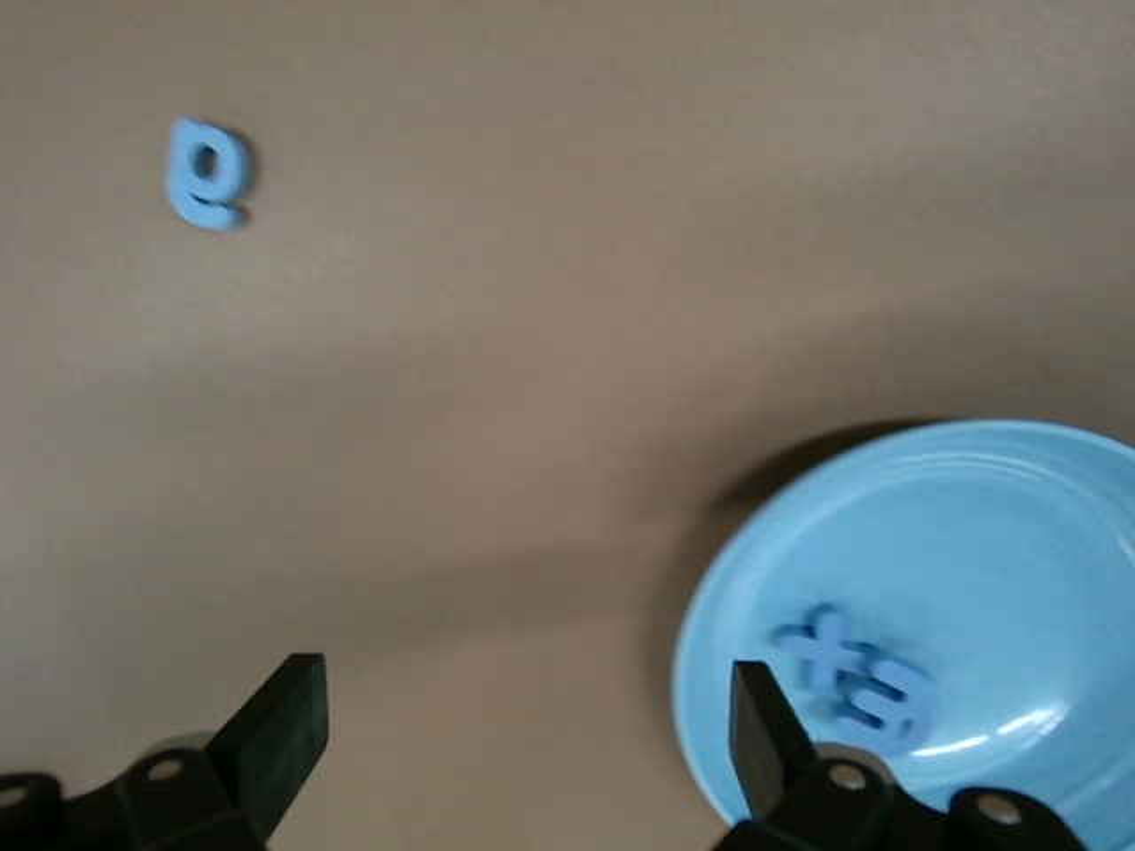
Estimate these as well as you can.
For the small blue foam letter located at 210,163, is its width over 40 mm? Return a boolean.

false

